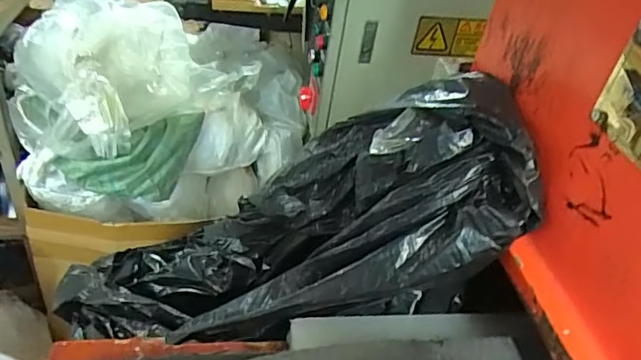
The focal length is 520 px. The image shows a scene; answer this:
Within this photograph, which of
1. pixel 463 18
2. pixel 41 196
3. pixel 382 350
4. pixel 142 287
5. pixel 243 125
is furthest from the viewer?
pixel 243 125

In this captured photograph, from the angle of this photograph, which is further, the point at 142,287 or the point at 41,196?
the point at 41,196

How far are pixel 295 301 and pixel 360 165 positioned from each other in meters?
0.170

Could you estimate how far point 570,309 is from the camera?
44.7cm

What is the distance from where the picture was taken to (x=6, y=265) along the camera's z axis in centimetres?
149.5

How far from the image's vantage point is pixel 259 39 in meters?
1.570

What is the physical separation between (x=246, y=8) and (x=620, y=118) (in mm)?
1065

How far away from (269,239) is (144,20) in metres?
0.593

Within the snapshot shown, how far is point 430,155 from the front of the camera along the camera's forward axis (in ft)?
1.706

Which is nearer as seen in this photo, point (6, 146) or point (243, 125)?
point (6, 146)

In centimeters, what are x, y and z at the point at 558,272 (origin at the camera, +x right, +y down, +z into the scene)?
(21.0, 8.1, 46.7)

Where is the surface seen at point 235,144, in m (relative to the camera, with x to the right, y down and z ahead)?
(-0.226, -0.095, 1.368)

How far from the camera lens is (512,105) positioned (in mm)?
559

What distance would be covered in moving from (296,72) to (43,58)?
690mm

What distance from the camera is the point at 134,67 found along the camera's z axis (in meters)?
1.093

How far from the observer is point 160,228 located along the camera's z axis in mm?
1220

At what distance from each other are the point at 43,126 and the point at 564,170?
1077mm

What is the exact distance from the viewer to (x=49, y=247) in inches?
48.76

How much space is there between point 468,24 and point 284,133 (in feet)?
2.070

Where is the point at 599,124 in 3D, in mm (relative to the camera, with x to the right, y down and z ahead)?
(225, -45, 428)

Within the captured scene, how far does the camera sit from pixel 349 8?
1.014m

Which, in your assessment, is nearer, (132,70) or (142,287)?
(142,287)

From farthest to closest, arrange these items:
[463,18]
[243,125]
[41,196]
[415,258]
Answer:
[243,125] → [41,196] → [463,18] → [415,258]
